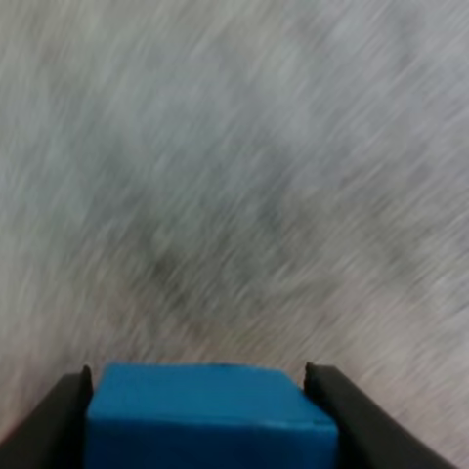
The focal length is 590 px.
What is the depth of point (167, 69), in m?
0.20
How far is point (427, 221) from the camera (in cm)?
20.3
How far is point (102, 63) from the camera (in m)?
0.20
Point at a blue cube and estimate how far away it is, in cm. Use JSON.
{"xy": [154, 415], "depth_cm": 8.8}
